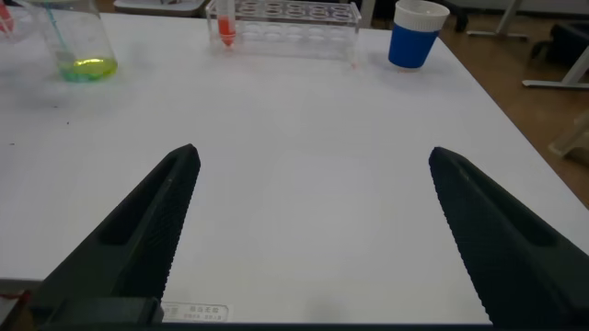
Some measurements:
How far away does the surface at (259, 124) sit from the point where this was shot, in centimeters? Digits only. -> 37.1
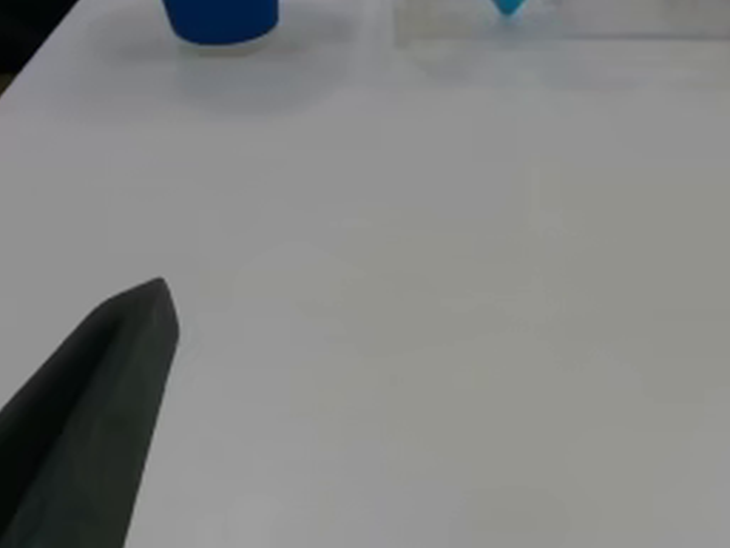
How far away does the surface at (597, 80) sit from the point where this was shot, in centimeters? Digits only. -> 47.6
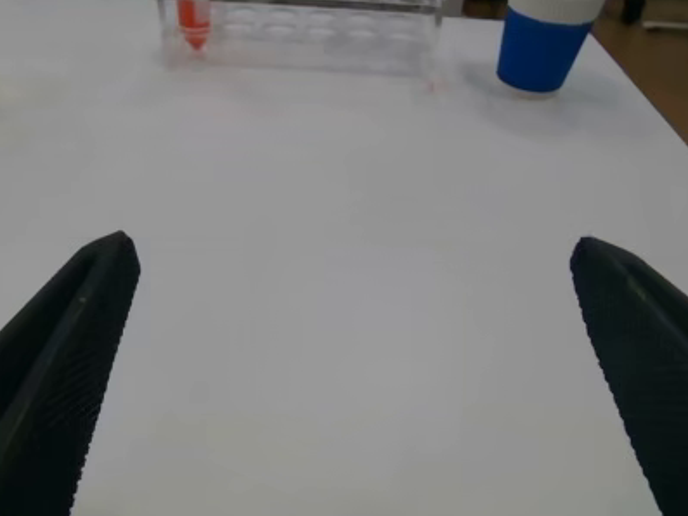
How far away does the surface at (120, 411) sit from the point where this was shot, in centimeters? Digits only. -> 24.4
